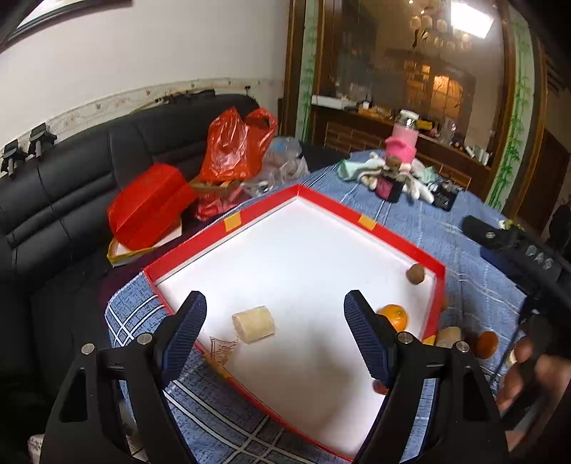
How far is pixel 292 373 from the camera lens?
0.502 feet

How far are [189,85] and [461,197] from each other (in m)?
1.428

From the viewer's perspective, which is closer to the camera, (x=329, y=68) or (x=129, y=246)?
(x=129, y=246)

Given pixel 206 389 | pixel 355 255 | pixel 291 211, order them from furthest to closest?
pixel 291 211 → pixel 355 255 → pixel 206 389

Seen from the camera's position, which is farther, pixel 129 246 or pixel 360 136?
pixel 360 136

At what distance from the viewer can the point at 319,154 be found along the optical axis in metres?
1.193

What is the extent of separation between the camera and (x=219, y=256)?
0.247 metres

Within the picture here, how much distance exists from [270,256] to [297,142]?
0.995m

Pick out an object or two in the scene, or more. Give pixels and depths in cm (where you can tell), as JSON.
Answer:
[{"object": "pale banana chunk", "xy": [254, 324], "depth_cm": 16.1}, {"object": "black sofa", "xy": [71, 193]}, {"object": "red box", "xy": [150, 207], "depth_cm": 63.5}, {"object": "red-rimmed white tray", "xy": [378, 230], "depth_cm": 28.3}, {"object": "brown kiwi", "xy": [416, 274], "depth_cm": 23.3}]

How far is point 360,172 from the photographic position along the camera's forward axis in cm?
42.7

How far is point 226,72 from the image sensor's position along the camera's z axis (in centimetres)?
115.7

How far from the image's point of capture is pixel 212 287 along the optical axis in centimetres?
21.4

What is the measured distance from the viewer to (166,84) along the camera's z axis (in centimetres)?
91.3

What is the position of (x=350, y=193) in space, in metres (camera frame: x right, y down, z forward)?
(0.145, -0.077, 0.400)

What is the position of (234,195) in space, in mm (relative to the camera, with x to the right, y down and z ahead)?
(-152, -144, 812)

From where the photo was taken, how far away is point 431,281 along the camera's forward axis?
23.8cm

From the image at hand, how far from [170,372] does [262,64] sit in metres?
1.838

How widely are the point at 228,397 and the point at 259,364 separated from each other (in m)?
0.038
